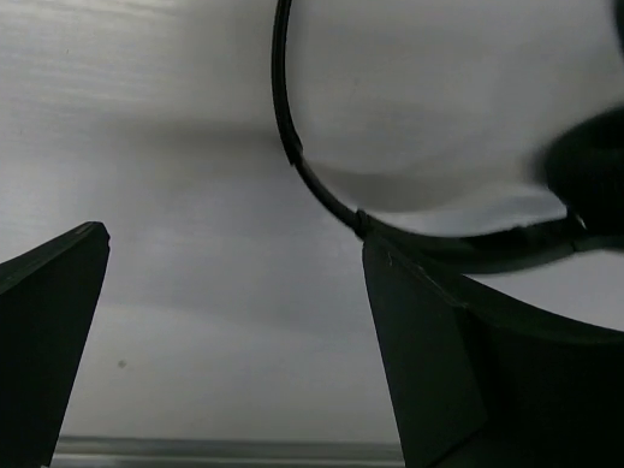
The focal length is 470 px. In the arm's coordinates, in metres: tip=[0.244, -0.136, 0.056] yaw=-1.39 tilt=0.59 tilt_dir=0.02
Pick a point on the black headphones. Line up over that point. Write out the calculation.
Black headphones: pixel (586, 166)
Spot straight below the gripper: (224, 189)
Gap right in the image ≈ 0.134 m
Gap up in the image ≈ 0.014 m
Image right, in the arm's axes = (cos(yaw), sin(yaw)) = (cos(-1.39), sin(-1.39)) = (0.180, -0.984)
Image up, in the arm's axes = (-sin(yaw), cos(yaw)) = (0.984, 0.180)
Move = gap right × image right + gap up × image up = 0.134 × (0.180, -0.984) + 0.014 × (0.984, 0.180) = (0.038, -0.129) m
New position = tip + move = (0.244, -0.136) + (0.038, -0.129) = (0.282, -0.265) m
Distance to move = √(0.038² + (-0.129)²) = 0.134 m
Already lined up (within 0.02 m)? 0.134 ≥ 0.02, so no
